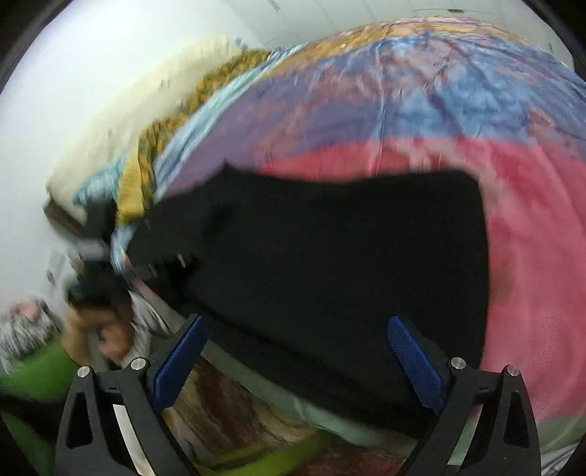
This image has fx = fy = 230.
**distance from camera to the point at (335, 335)?**
Approx. 12.9 cm.

**How far into the scene is the point at (282, 199), counting from the camera?**
Approx. 23.2 cm.

**How far off is the black cloth seen at (329, 256) from whoever took this picture? Not visible? Then just say "can't see it".**
Approx. 16.4 cm.

